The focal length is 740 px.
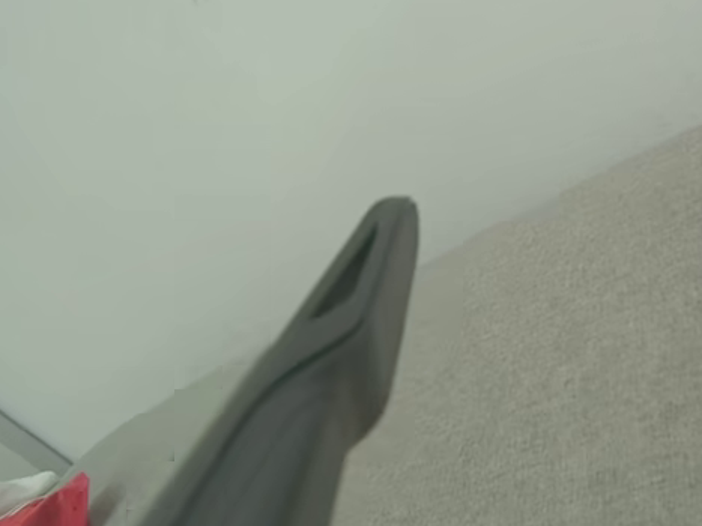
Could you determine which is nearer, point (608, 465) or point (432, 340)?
point (608, 465)

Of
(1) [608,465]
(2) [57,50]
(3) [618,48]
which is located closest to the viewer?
(1) [608,465]

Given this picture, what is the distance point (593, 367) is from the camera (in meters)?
0.314

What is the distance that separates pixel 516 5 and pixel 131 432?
51.1 centimetres

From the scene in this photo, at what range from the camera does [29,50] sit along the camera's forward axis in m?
0.770

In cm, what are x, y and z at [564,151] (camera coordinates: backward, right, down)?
(-63.5, 18.8, -10.0)

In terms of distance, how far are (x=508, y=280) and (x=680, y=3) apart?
0.282 meters

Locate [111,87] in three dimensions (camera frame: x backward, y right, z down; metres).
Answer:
(-0.763, -0.220, -0.169)

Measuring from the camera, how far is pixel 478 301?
0.440m

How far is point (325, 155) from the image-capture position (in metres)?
0.727

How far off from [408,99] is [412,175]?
78mm

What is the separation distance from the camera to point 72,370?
1066 mm

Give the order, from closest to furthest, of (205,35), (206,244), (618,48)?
(618,48), (205,35), (206,244)

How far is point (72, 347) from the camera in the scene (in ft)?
3.404

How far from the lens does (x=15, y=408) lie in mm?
1163

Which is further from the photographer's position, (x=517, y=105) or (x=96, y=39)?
(x=96, y=39)

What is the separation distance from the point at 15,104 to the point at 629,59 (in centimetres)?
60.3

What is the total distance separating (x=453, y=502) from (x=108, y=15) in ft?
1.872

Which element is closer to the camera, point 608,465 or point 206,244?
point 608,465

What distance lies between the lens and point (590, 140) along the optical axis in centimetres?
62.1

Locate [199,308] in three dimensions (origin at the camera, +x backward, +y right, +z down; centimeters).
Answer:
(-92.0, -16.4, 4.8)

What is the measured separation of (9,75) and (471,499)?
0.671 m

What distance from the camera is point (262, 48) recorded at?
0.680 m
